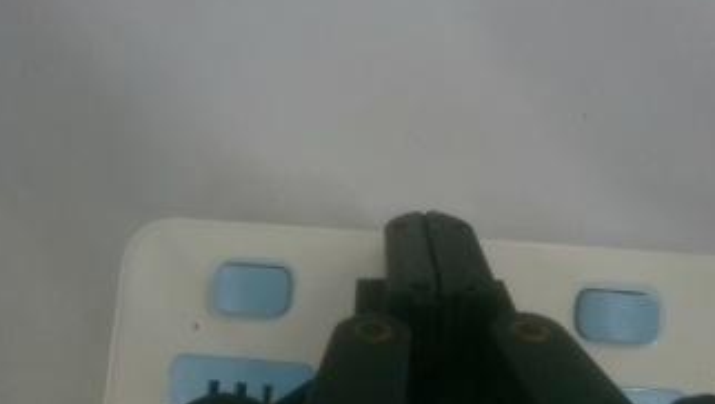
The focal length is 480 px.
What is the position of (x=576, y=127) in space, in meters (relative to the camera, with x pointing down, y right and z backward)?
(-0.022, 0.065, -0.141)

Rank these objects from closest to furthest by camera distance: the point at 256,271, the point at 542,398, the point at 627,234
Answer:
the point at 542,398 → the point at 256,271 → the point at 627,234

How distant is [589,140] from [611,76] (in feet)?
0.070

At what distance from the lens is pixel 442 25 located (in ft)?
0.484

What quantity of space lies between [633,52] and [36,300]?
0.193 meters

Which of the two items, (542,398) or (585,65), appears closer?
(542,398)

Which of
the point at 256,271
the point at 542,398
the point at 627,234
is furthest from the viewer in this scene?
the point at 627,234

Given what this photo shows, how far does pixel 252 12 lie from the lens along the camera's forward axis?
0.497ft

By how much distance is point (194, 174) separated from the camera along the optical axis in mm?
146

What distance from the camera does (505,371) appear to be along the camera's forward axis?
0.062 metres

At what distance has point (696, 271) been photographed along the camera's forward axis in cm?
10.7

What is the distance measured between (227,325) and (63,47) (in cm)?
10.5

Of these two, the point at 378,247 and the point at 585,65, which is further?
the point at 585,65

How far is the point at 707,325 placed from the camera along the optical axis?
0.105 metres

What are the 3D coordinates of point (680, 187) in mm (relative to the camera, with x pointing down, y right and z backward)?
(-4, 95, -137)

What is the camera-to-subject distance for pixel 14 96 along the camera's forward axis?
0.152 metres

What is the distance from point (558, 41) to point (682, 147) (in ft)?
0.160

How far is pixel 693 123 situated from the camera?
14.0 cm

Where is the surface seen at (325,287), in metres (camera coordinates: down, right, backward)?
(0.020, -0.007, -0.111)

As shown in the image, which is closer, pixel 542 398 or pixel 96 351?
pixel 542 398

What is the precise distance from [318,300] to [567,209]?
3.09 inches

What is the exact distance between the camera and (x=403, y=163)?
0.470ft

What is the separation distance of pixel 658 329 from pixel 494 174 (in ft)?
0.193
